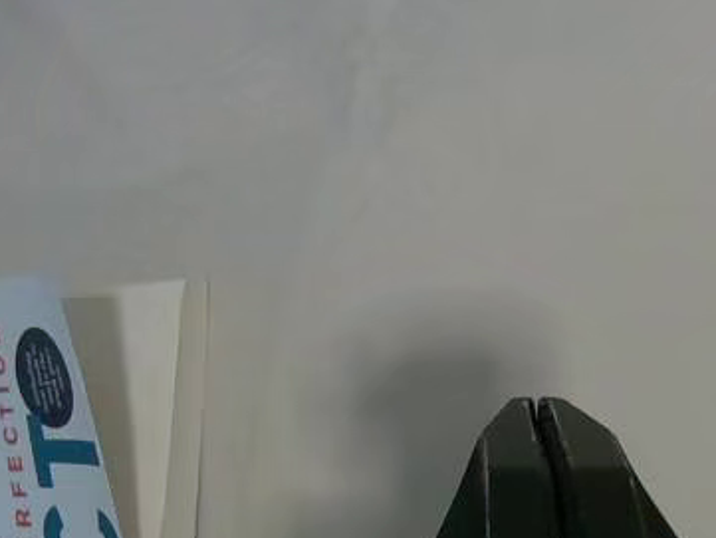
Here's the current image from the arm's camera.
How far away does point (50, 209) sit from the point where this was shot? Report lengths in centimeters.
Around 36.1 centimeters.

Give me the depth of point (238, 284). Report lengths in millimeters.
Roughly 305 millimeters from the viewpoint.

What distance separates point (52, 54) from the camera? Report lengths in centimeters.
39.7 centimeters or so.

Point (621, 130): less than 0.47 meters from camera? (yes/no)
Yes

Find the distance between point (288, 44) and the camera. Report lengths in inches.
Around 13.4 inches.

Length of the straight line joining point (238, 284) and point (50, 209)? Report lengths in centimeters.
Around 10.6 centimeters.

